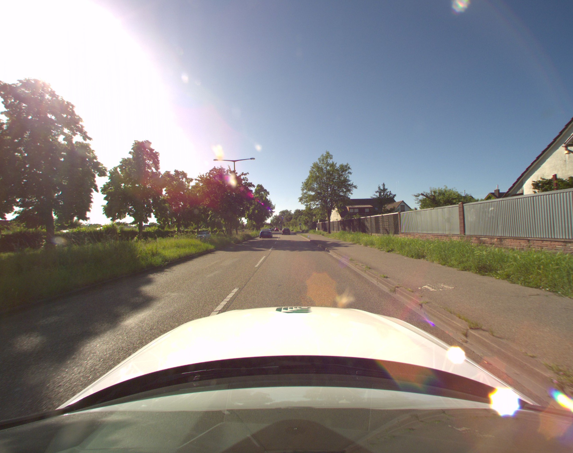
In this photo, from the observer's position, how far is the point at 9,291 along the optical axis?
4330 mm

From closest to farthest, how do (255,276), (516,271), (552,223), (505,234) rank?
(516,271)
(255,276)
(552,223)
(505,234)

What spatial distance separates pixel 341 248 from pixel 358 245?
1.54 metres

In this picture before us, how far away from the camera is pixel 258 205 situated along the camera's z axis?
60.6m

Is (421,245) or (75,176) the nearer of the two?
(421,245)

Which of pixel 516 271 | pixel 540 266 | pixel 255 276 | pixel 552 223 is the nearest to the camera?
pixel 540 266

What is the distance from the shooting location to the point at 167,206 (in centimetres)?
3574

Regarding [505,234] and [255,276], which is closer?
[255,276]

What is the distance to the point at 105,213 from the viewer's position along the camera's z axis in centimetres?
2723

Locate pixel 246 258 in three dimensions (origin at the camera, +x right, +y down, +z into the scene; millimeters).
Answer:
(-2249, 1681, 10954)

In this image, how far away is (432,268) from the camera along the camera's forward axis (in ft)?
20.9

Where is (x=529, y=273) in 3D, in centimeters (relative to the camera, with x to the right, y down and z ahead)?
(505, 100, 453)

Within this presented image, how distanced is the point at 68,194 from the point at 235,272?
2138 cm

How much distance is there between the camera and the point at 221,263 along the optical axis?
9469 millimetres

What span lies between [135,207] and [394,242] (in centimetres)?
3172

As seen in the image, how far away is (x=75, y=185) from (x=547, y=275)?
28.1 m

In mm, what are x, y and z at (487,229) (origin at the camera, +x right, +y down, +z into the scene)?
(8904, 199, 9700)

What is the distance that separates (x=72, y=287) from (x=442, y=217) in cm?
1601

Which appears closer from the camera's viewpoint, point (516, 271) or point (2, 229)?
point (516, 271)

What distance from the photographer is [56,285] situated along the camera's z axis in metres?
4.90

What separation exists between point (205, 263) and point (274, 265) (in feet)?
10.7

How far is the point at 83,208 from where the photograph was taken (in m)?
20.7

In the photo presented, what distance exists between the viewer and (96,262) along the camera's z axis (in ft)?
22.8
